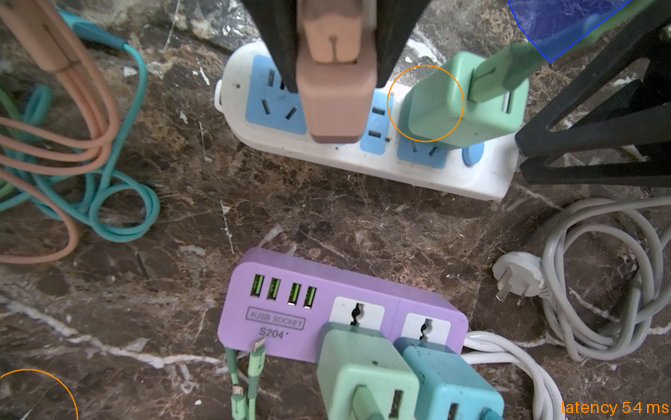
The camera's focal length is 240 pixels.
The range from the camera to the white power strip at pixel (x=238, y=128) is five inches.
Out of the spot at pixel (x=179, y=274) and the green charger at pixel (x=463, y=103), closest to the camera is the green charger at pixel (x=463, y=103).
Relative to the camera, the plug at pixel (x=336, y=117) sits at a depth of three inches.
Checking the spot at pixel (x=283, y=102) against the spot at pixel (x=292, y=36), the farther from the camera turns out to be the spot at pixel (x=283, y=102).
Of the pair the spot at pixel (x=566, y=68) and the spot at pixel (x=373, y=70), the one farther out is the spot at pixel (x=566, y=68).
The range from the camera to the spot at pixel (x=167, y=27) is six inches.
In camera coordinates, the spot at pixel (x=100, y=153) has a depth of five inches.
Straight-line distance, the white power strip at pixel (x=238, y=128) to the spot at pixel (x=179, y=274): four inches.
